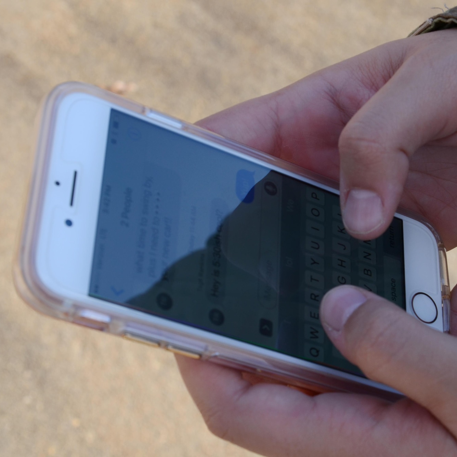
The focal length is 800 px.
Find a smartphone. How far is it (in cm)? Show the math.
Pixel: (204, 243)
Opposite edges: (33, 182), (446, 329)
Apparent size = √((446 - 33)² + (329 - 182)²) = 438 px
Actual size ≈ 14.0 cm
Distance from the camera = focal length × actual size / apparent size = 800 × 14.0 / 438 = 25.6 cm
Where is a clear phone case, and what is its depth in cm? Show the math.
Pixel: (147, 321)
Opposite edges: (30, 184), (396, 396)
Apparent size = √((396 - 30)² + (396 - 184)²) = 423 px
Actual size ≈ 12.7 cm
Distance from the camera = focal length × actual size / apparent size = 800 × 12.7 / 423 = 24.0 cm
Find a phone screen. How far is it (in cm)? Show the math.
Pixel: (228, 243)
Opposite edges: (102, 191), (403, 306)
Apparent size = √((403 - 102)² + (306 - 191)²) = 322 px
Actual size ≈ 10.4 cm
Distance from the camera = focal length × actual size / apparent size = 800 × 10.4 / 322 = 25.8 cm
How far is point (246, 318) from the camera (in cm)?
25.3
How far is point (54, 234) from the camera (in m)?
0.232
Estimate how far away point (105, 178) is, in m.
0.247
